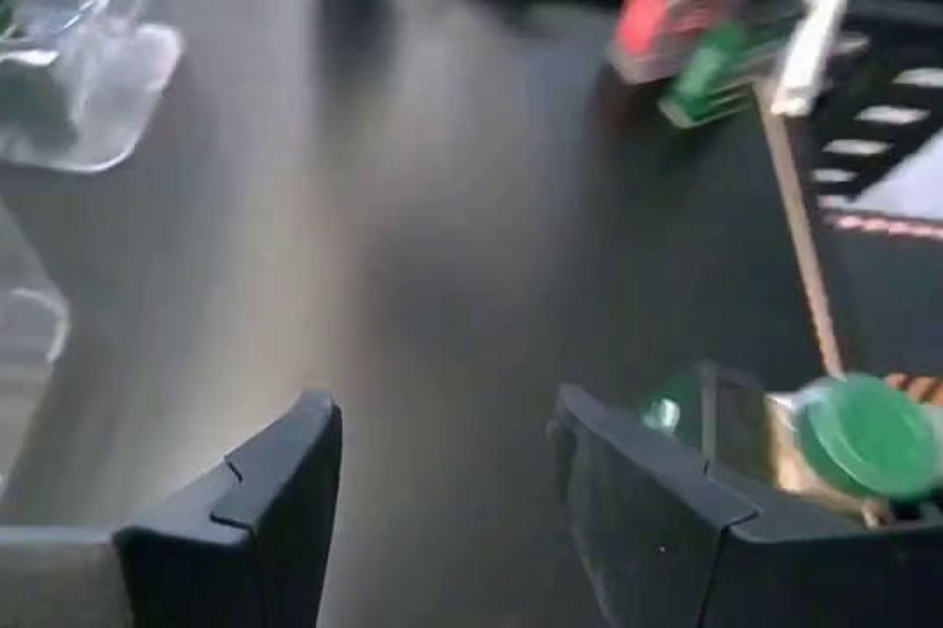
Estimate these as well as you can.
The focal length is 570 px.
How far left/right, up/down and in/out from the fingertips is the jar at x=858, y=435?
157 mm to the right, 52 mm down and 79 mm forward
